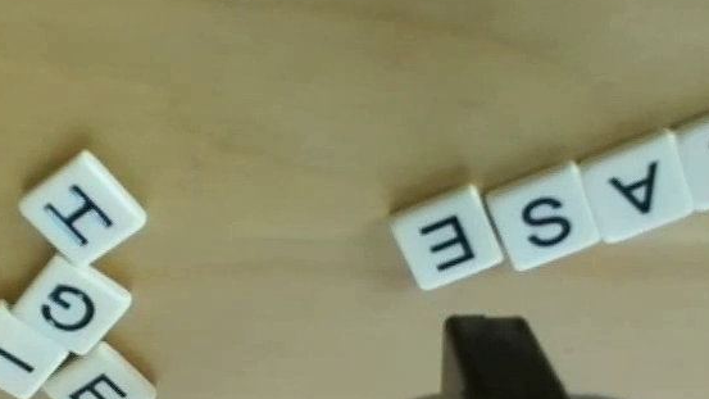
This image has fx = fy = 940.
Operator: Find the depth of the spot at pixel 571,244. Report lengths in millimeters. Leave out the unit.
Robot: 193
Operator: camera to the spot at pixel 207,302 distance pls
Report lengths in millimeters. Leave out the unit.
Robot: 202
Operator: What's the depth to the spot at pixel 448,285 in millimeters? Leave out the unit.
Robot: 203
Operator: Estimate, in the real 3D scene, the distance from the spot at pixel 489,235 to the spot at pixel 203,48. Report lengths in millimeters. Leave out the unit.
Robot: 68
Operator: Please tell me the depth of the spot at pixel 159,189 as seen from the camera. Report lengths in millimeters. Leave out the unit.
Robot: 189
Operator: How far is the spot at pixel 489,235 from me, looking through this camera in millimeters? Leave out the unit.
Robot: 192
